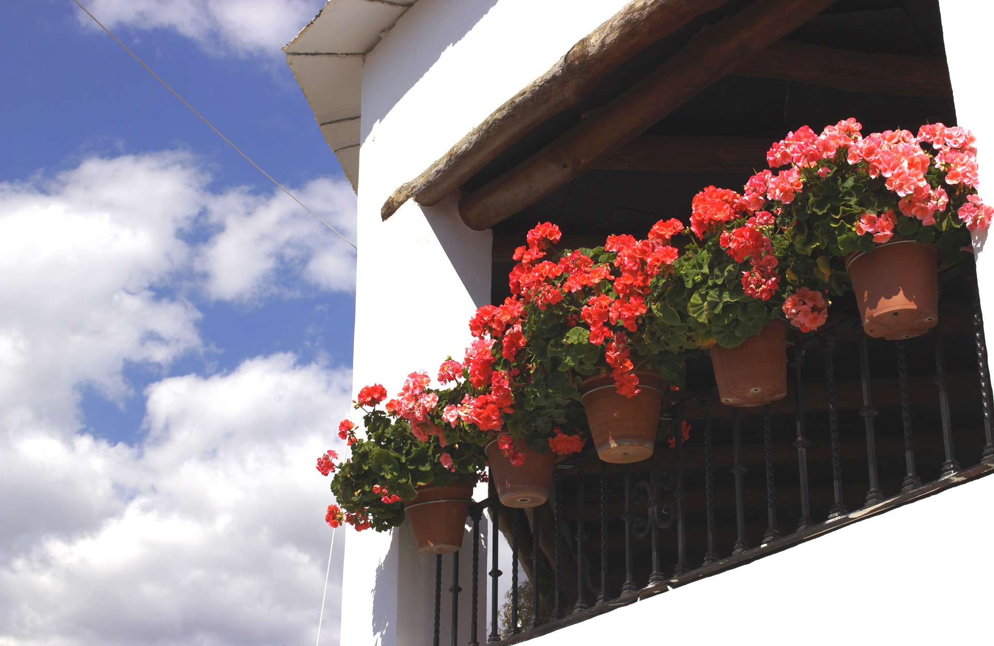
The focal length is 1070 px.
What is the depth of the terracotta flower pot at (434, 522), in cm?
434.0
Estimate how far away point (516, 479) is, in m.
4.070
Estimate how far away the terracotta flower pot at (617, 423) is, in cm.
371.3
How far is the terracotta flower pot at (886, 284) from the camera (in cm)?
295.1
